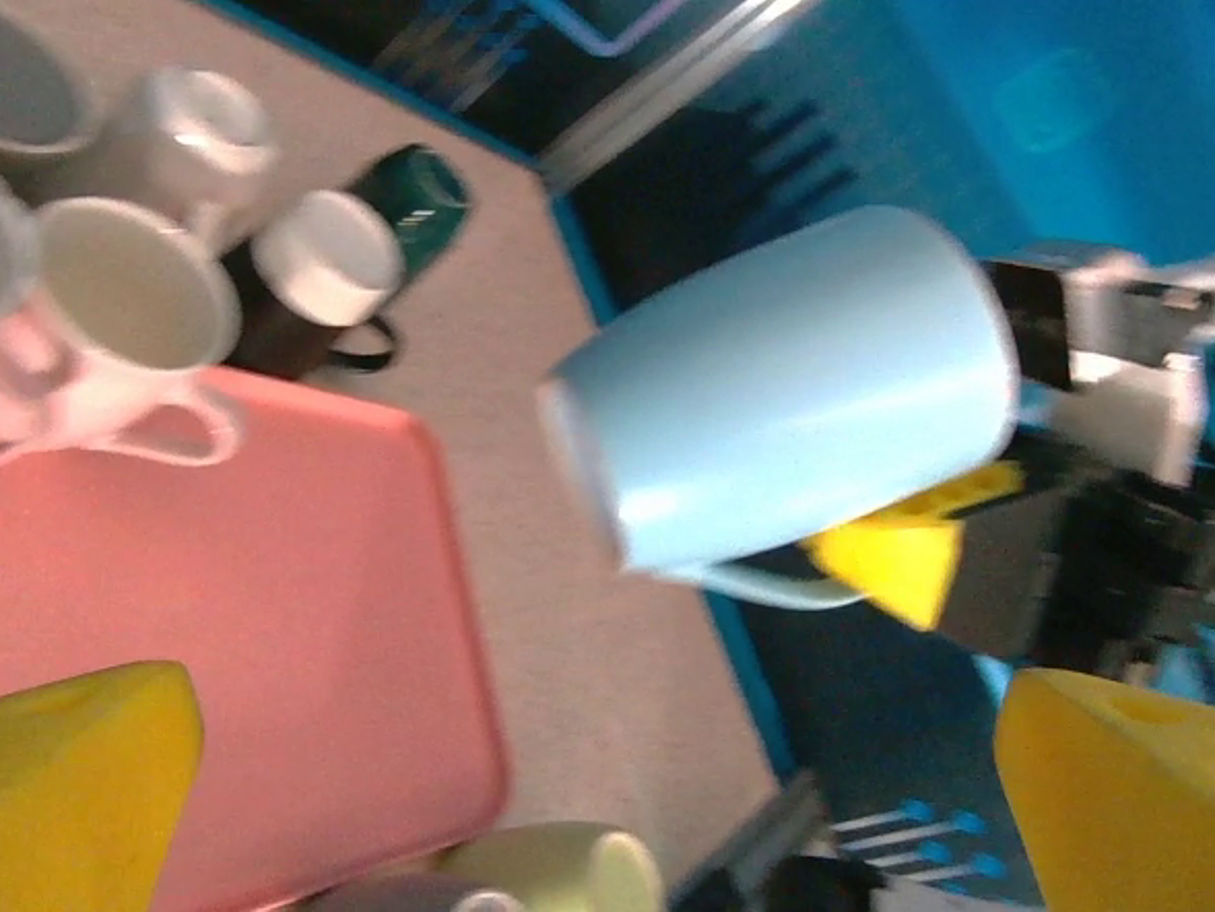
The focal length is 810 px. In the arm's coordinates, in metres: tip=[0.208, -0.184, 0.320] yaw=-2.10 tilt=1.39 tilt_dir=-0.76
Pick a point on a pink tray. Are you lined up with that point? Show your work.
Pink tray: at (291, 570)
Spot straight below the gripper: left of the image
Offset right in the image ≈ 0.105 m
Offset up in the image ≈ 0.210 m
Image right, in the arm's axes = (cos(yaw), sin(yaw)) = (cos(-2.10), sin(-2.10)) = (-0.505, -0.863)
Image up, in the arm's axes = (-sin(yaw), cos(yaw)) = (0.863, -0.505)
Move = offset right · image right + offset up · image up = 0.105 · (-0.505, -0.863) + 0.210 · (0.863, -0.505) = (0.128, -0.197) m
Goal = tip + move = (0.208, -0.184) + (0.128, -0.197) = (0.336, -0.381) m
Distance to move = √(0.128² + (-0.197)²) = 0.235 m
Lined up (within 0.02 m)? 0.235 ≥ 0.02, so no
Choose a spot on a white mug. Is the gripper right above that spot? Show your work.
White mug: at (141, 312)
Spot straight below the gripper: left of the image
Offset right in the image ≈ -0.036 m (measured parallel to the ground, though from here the point appears right of the landing spot)
Offset up in the image ≈ 0.229 m
Image right, in the arm's axes = (cos(yaw), sin(yaw)) = (cos(-2.10), sin(-2.10)) = (-0.505, -0.863)
Image up, in the arm's axes = (-sin(yaw), cos(yaw)) = (0.863, -0.505)
Move = offset right · image right + offset up · image up = -0.036 · (-0.505, -0.863) + 0.229 · (0.863, -0.505) = (0.216, -0.085) m
Goal = tip + move = (0.208, -0.184) + (0.216, -0.085) = (0.424, -0.269) m
Distance to move = √(0.216² + (-0.085)²) = 0.232 m
Lined up (within 0.02 m)? 0.232 ≥ 0.02, so no
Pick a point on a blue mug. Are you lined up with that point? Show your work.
Blue mug: at (828, 374)
Spot straight below the gripper: left of the image
Offset right in the image ≈ 0.064 m
Offset up in the image ≈ 0.104 m
Image right, in the arm's axes = (cos(yaw), sin(yaw)) = (cos(-2.10), sin(-2.10)) = (-0.505, -0.863)
Image up, in the arm's axes = (-sin(yaw), cos(yaw)) = (0.863, -0.505)
Move = offset right · image right + offset up · image up = 0.064 · (-0.505, -0.863) + 0.104 · (0.863, -0.505) = (0.057, -0.108) m
Goal = tip + move = (0.208, -0.184) + (0.057, -0.108) = (0.265, -0.292) m
Distance to move = √(0.057² + (-0.108)²) = 0.122 m
Lined up (within 0.02 m)? 0.122 ≥ 0.02, so no
